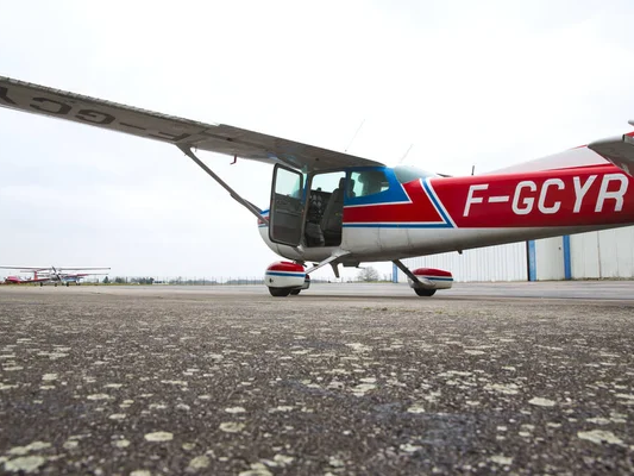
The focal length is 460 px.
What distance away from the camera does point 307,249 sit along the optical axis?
7.96m

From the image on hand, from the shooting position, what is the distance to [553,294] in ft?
24.2

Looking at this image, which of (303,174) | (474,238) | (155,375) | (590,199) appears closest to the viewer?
(155,375)

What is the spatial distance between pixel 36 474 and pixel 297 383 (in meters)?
0.56

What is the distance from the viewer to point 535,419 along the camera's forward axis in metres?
0.75

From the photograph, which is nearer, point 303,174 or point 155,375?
point 155,375

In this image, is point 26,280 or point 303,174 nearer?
point 303,174

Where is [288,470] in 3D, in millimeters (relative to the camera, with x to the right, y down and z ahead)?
(-34, 277, 553)

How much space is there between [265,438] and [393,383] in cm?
43

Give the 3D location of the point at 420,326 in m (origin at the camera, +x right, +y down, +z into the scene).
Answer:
(0.49, 0.42, 2.19)

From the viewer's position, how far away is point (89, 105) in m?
5.99

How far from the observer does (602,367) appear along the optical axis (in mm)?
1180

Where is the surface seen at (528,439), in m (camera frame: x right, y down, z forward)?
(0.30, 0.28, 0.65)

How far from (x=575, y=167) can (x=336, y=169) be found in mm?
3583

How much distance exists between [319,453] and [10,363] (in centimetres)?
97

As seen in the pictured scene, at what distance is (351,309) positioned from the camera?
3.33 metres

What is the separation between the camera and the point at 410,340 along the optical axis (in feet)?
5.56

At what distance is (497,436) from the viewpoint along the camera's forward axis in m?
0.67

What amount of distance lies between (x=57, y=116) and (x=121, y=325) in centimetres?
537

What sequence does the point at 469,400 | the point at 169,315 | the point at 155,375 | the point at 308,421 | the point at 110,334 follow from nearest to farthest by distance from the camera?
the point at 308,421
the point at 469,400
the point at 155,375
the point at 110,334
the point at 169,315

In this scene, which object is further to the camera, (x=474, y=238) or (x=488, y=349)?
(x=474, y=238)

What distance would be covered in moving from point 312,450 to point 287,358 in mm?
704

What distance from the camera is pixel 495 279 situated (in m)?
28.8
